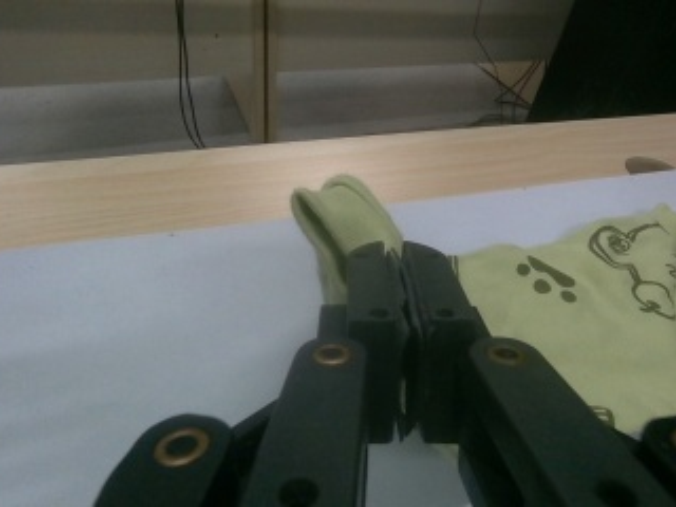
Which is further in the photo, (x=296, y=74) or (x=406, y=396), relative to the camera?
(x=296, y=74)

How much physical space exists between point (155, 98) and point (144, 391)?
4.861 feet

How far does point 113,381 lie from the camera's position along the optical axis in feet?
0.529

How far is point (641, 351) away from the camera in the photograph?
188 mm

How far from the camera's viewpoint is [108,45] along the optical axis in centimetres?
107.9

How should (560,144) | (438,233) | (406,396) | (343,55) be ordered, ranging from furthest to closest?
1. (343,55)
2. (560,144)
3. (438,233)
4. (406,396)

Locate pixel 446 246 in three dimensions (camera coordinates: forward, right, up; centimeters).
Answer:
(22.8, 5.5, 0.4)

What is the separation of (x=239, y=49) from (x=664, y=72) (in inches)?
42.93

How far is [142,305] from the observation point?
185mm

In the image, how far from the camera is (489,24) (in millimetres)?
1364

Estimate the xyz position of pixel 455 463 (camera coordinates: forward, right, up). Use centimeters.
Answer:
(15.2, 3.9, -7.0)

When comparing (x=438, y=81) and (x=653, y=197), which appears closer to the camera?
(x=653, y=197)

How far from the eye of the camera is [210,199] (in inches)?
10.51

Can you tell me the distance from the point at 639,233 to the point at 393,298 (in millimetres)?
208

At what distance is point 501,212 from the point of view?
25.4 cm

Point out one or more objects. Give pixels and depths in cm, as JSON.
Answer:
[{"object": "sleeve cuff", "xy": [345, 212], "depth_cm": 14.3}]

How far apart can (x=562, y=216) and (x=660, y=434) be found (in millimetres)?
222

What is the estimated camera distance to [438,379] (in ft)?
0.264
